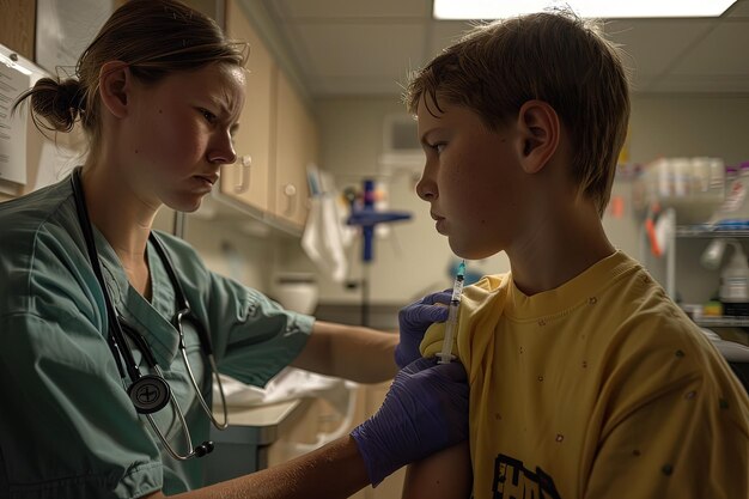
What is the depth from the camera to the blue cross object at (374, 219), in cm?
193.0
